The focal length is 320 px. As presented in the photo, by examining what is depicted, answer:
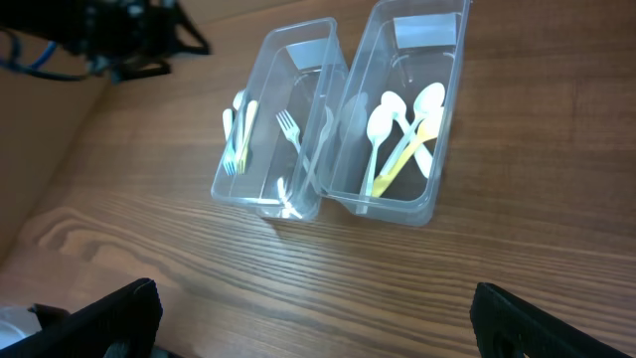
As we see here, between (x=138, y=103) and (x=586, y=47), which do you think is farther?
(x=138, y=103)

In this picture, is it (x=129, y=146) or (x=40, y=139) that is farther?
(x=40, y=139)

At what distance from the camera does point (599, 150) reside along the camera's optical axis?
0.36 m

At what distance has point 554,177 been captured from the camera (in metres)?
0.37

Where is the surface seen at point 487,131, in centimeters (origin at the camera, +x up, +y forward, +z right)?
(6.1, 42.4, 22.8)

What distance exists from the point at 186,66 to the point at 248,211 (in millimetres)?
490

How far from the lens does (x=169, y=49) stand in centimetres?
32.7

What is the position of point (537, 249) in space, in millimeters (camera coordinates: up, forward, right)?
(-77, 345, 240)

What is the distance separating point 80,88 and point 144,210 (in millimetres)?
524

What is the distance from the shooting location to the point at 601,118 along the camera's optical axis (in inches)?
14.75

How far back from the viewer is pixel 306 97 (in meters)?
0.58

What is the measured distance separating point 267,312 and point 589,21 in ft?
1.93

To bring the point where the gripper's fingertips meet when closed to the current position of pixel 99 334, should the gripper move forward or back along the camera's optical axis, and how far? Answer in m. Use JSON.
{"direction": "back", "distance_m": 0.025}

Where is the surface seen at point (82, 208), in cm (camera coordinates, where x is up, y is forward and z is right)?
(-6.9, 72.1, -52.4)

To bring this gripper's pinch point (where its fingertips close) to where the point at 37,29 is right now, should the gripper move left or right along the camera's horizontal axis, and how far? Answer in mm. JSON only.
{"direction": "left", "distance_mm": 227}

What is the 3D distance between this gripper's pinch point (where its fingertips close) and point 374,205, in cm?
25.7

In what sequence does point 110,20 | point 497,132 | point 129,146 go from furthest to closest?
point 129,146 > point 497,132 > point 110,20

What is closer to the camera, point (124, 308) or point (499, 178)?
point (124, 308)

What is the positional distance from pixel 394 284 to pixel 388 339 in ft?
0.20

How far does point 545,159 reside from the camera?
0.38 metres

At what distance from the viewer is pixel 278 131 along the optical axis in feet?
1.89

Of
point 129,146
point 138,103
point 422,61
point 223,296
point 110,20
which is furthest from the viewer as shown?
point 138,103

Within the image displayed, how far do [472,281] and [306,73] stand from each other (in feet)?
1.45

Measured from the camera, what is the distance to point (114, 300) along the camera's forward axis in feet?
0.25

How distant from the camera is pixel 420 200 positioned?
32.9 centimetres

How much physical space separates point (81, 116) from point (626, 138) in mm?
1153

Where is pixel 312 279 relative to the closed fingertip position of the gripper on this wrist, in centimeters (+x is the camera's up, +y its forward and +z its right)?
(-10.2, 33.8, -0.3)
